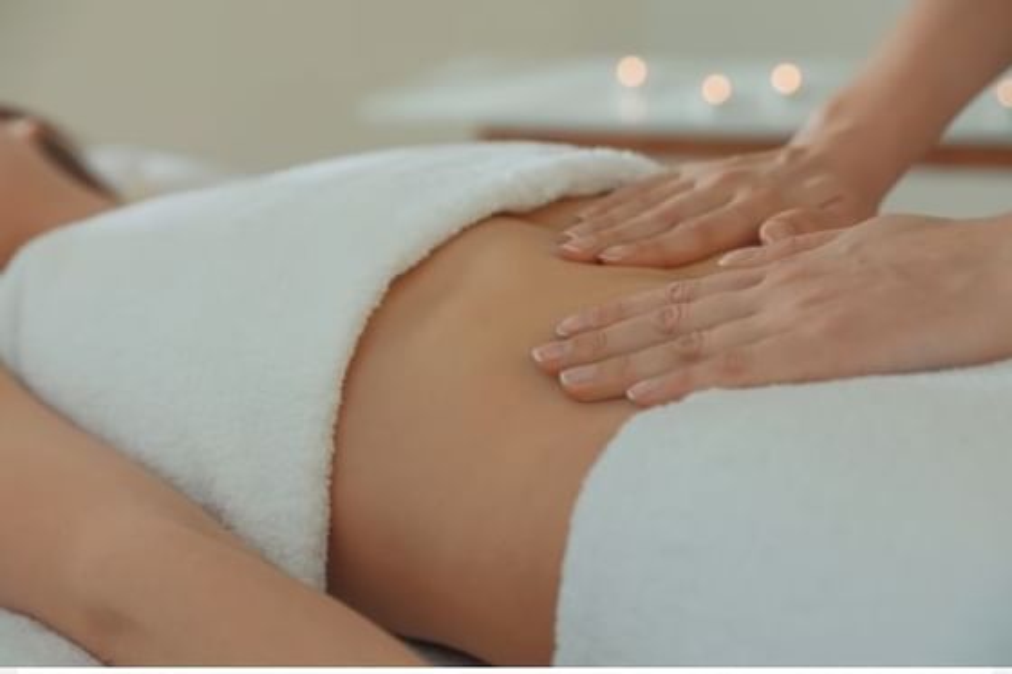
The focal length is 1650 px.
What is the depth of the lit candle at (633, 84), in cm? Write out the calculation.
Edges: (631, 55), (631, 123)
True size ≈ 13.4 cm
Apparent size = 123 - 55 = 68 px
Depth = focal length × true size / apparent size = 1650 × 13.4 / 68 = 325.1 cm
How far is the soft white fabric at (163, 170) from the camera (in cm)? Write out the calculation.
Edges: (84, 156), (245, 175)
True size ≈ 23.1 cm
Apparent size = √((245 - 84)² + (175 - 156)²) = 162 px
Depth = focal length × true size / apparent size = 1650 × 23.1 / 162 = 235.3 cm
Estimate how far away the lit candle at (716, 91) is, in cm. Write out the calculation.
Edges: (716, 73), (716, 105)
True size ≈ 6.0 cm
Apparent size = 105 - 73 = 32 px
Depth = focal length × true size / apparent size = 1650 × 6.0 / 32 = 309.4 cm
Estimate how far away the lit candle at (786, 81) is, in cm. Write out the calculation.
Edges: (786, 62), (786, 95)
True size ≈ 6.2 cm
Apparent size = 95 - 62 = 33 px
Depth = focal length × true size / apparent size = 1650 × 6.2 / 33 = 310.0 cm
